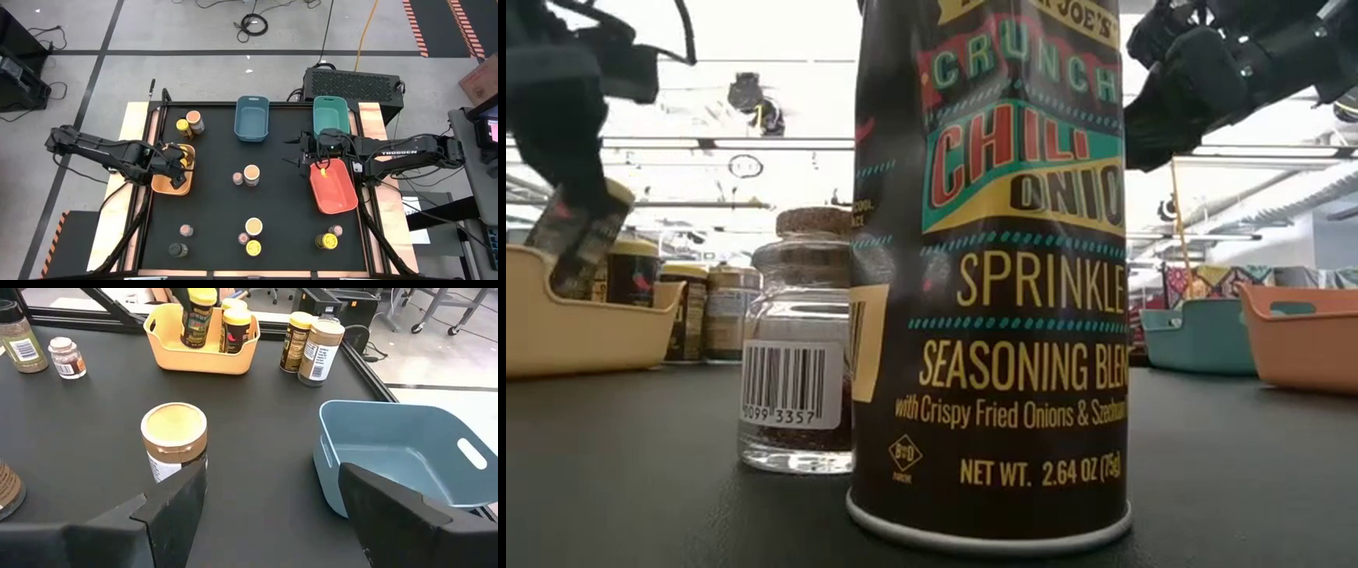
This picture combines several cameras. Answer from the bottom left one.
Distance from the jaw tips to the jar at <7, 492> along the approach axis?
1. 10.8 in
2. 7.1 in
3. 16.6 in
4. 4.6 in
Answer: 4
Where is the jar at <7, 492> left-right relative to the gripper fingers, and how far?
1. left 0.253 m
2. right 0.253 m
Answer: 1
